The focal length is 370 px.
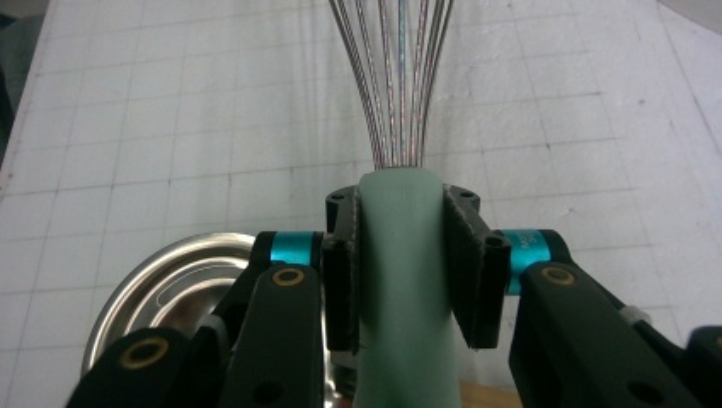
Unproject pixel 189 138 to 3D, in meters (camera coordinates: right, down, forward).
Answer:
(-0.069, -0.026, 0.148)

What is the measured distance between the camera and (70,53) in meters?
0.17

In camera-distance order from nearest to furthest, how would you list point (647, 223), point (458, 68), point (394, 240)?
point (394, 240) → point (647, 223) → point (458, 68)

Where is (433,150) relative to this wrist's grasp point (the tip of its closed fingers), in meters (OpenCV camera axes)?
(0.018, -0.026, 0.025)

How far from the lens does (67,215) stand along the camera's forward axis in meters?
0.14

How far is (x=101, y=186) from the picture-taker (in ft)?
0.48

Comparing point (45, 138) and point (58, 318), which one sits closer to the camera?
point (58, 318)

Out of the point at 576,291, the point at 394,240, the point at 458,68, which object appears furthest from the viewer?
the point at 458,68

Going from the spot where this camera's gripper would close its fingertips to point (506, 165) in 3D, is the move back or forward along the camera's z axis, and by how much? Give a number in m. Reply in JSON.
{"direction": "forward", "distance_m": 0.020}

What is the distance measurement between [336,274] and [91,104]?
0.15 meters

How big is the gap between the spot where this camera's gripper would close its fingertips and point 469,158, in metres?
0.04

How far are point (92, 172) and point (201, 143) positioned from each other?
4.6 cm

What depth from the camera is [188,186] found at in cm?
14.1

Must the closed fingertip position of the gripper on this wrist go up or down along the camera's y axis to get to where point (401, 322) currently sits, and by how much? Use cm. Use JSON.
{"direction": "down", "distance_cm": 1.9}

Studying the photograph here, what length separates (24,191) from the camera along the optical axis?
0.484ft

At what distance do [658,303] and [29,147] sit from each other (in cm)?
24.1

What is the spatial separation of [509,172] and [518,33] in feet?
0.21

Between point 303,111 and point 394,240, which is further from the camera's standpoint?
point 303,111

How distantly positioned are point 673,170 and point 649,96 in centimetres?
3.0

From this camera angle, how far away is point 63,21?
177 mm

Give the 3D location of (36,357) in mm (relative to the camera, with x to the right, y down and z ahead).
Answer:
(-111, 53, 126)

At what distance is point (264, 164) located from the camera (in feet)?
0.46

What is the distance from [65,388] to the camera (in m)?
0.12

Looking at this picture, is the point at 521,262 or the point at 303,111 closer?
the point at 521,262

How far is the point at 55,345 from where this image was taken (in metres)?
0.13

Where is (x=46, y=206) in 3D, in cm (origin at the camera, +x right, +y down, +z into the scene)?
(-12.4, 0.1, 14.4)

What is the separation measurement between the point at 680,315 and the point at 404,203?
0.319ft
